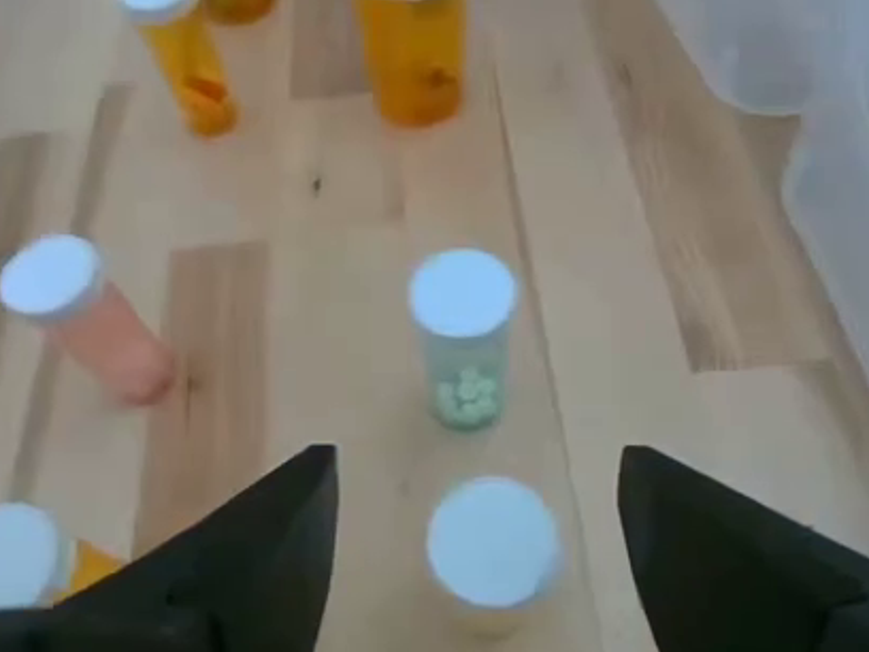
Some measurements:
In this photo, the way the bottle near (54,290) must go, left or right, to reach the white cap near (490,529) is right.
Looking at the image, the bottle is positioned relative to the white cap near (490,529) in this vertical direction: up.
